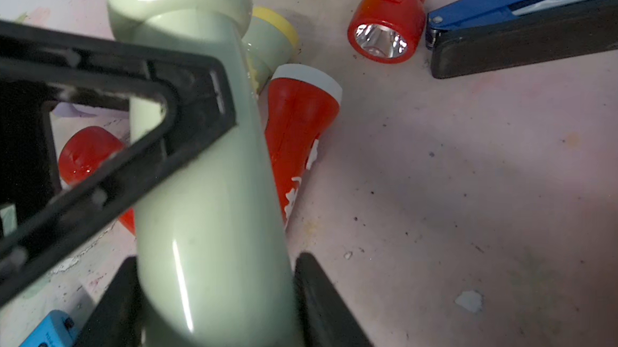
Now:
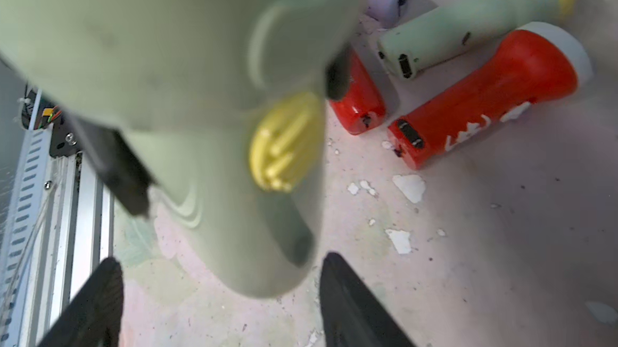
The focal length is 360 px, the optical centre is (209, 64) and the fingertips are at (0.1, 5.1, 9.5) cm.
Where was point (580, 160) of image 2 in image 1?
[374, 162]
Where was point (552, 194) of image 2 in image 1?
[377, 209]
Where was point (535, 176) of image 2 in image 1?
[358, 200]
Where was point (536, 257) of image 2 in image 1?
[403, 284]
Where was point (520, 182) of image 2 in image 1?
[352, 215]
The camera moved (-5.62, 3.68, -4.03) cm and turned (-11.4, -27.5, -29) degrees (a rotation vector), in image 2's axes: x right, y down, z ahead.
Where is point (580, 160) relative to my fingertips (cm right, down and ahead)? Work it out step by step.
Match in image 1: (374, 162)
Lens distortion: small
Without the rotation = (374, 162) rotated by (11.4, 27.5, 29) degrees = (547, 251)
Disparity in y = 251 - 160 = 91 px
Pixels from centre = 251 - 64 = 187 px
Depth = (focal length · move down - pixels from centre · move ahead) / disparity = (360 · 3.68 - 187 · (-4.03)) / 91 = (1324.8 - (-753.61)) / 91 = 2078.41 / 91 = 22.8 cm
Right of the camera ≈ 23.6 cm
Down from the camera ≈ 5.7 cm
Offset = (right, down, depth) - fingertips = (23.6, 5.7, 22.8) - (0.1, 5.1, 9.5) = (23.5, 0.6, 13.3) cm
Between the fingers? no
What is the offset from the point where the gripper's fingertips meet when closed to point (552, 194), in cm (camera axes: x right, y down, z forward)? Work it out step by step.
Match in image 1: (377, 209)
Lens distortion: small
Without the rotation = (377, 209) rotated by (11.4, 27.5, 29) degrees = (510, 294)
Disparity in y = 294 - 194 = 100 px
Pixels from centre = 294 - 64 = 230 px
Depth = (focal length · move down - pixels from centre · move ahead) / disparity = (360 · 3.68 - 230 · (-4.03)) / 100 = (1324.8 - (-926.9)) / 100 = 2251.7 / 100 = 22.5 cm
Right of the camera ≈ 21.5 cm
Down from the camera ≈ 7.6 cm
Offset = (right, down, depth) - fingertips = (21.5, 7.6, 22.5) - (0.1, 5.1, 9.5) = (21.4, 2.5, 13.0) cm
Between the fingers? no
